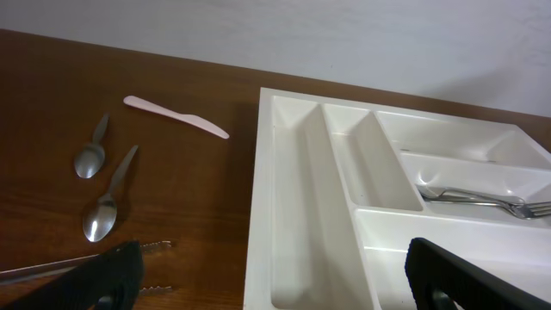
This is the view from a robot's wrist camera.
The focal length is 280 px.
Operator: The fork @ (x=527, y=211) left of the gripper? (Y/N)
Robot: N.
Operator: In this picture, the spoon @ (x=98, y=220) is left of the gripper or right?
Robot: Left.
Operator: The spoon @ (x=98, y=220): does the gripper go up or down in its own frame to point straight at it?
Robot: Down.
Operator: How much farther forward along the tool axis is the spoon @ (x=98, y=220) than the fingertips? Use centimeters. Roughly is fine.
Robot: 13 cm.
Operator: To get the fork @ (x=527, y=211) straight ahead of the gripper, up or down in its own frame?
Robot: Down.
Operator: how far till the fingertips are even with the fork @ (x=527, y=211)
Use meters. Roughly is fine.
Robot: 0.23 m.
